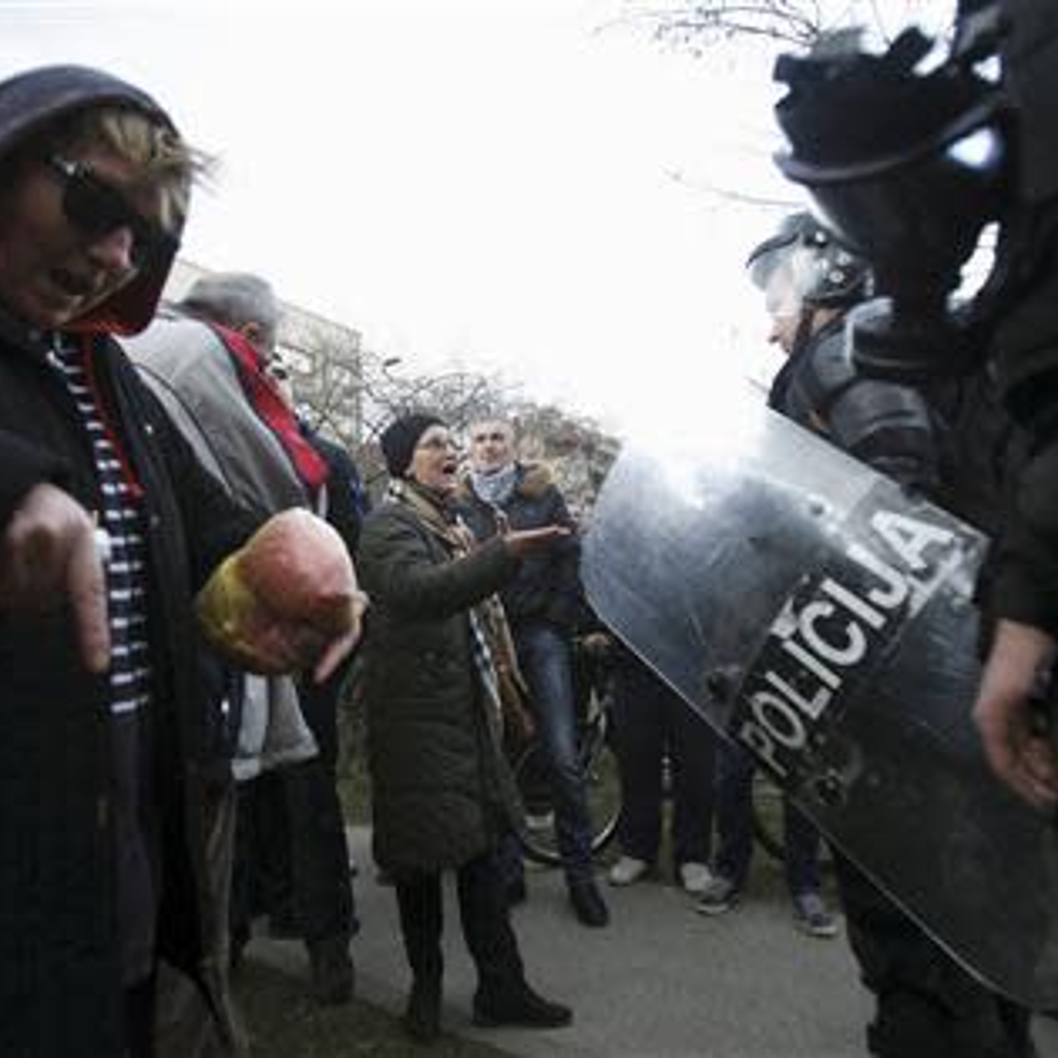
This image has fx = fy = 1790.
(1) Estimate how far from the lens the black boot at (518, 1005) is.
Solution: Approx. 4.06 metres.
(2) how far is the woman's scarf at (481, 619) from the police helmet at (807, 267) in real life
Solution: Approx. 1.41 metres.
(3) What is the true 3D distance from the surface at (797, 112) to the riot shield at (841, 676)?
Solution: Approx. 1.01 metres.
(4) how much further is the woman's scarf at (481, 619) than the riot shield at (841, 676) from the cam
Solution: Approx. 1.74 metres.
